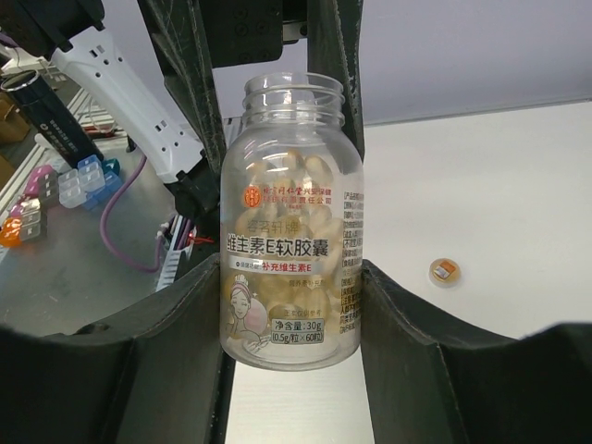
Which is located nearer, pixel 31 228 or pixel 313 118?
pixel 313 118

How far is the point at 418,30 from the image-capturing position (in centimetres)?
65.1

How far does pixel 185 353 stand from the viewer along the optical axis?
9.3 cm

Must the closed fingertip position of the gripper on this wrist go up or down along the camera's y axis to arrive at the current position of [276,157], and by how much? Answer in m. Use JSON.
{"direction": "up", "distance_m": 0.038}

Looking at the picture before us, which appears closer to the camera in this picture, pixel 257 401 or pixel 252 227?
pixel 252 227

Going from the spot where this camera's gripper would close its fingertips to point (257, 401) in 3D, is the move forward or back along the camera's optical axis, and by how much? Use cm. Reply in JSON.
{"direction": "forward", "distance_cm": 28.6}

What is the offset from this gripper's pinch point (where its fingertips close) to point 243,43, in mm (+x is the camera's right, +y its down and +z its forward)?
(-23, -105, 25)

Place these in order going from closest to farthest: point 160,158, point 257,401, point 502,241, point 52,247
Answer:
1. point 257,401
2. point 160,158
3. point 502,241
4. point 52,247

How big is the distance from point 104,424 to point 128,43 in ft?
2.612

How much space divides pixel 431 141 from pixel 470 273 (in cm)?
27.7

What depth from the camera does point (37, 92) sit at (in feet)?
2.117

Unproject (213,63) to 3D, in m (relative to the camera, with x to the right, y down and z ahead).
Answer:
(-0.042, -0.079, 0.180)

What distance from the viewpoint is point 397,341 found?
0.079 metres

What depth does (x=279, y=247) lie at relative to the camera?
0.109 metres

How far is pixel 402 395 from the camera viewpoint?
0.074 metres

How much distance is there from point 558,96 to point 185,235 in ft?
2.592

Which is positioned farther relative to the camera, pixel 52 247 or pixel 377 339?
pixel 52 247

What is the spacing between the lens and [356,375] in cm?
43.4

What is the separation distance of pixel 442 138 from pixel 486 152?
0.078 m

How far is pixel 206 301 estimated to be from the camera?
0.368 ft

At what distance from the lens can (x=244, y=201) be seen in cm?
11.2

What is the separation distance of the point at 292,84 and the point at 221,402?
43.6cm

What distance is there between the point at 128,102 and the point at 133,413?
1.464 ft

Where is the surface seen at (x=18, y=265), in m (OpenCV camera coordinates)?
(-0.508, 0.079, 0.651)

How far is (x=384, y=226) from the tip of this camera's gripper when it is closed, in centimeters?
43.3

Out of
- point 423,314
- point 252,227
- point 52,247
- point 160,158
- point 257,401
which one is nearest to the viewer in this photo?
point 423,314

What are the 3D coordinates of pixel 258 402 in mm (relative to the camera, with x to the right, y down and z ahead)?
(-47, 219, 435)
